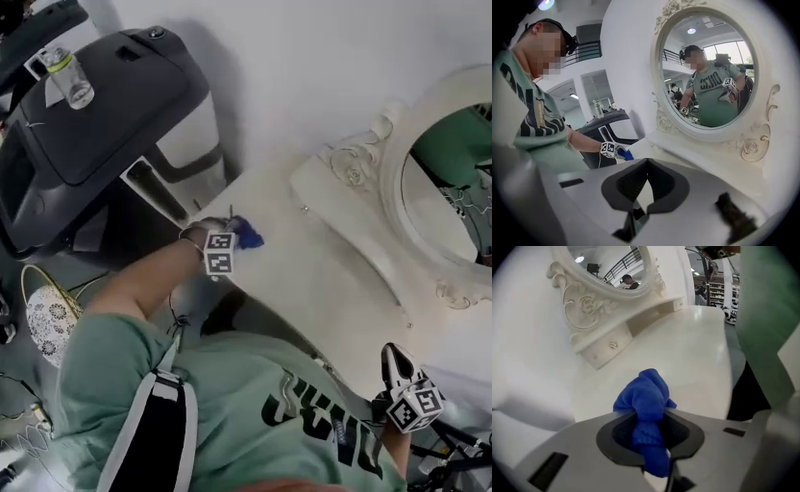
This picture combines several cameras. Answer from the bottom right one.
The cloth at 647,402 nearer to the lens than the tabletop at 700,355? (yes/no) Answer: Yes
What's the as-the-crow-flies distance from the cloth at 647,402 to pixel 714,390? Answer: About 0.119 metres
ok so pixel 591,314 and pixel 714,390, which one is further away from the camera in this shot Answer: Pixel 591,314
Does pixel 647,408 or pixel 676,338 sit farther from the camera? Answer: Pixel 676,338
